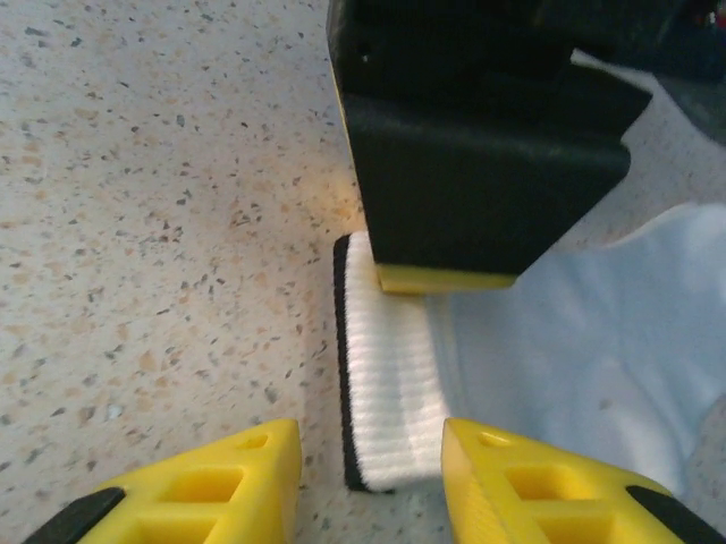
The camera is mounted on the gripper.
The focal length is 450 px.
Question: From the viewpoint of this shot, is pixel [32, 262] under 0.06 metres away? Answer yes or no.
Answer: No.

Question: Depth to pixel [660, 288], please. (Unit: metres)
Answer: 0.207 metres.

